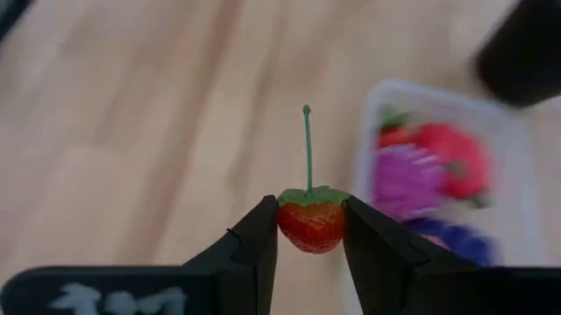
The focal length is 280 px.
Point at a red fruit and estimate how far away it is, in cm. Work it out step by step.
Pixel: (452, 144)
Endpoints: (435, 123), (484, 204)
Span in pixels = √((484 − 435)² + (204 − 123)²) = 95 px
Actual span ≈ 7.2 cm
Distance from the camera = focal length × actual span ÷ span in pixels = 280 × 7.2 ÷ 95 = 21.2 cm
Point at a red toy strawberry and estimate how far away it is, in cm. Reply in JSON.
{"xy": [310, 215], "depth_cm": 9.7}
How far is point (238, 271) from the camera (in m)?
0.053
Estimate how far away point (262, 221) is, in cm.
8.0
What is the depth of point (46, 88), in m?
0.231
